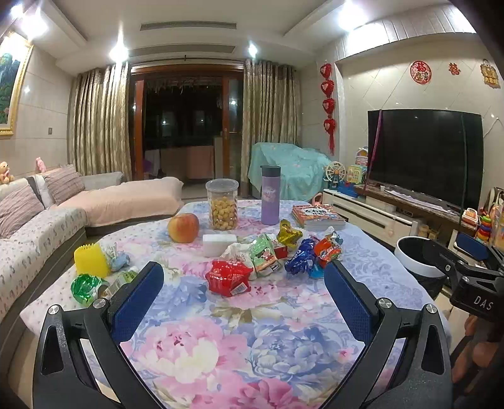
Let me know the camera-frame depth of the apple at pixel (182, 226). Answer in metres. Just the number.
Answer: 0.503
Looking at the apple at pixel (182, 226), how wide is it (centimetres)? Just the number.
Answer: 8.9
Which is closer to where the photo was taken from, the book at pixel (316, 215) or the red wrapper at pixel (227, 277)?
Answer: red wrapper
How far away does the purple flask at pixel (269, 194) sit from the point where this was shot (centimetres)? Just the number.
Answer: 62.3
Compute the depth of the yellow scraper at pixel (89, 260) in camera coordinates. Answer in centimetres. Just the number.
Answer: 30.6
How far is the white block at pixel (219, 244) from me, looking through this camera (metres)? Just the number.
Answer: 0.437
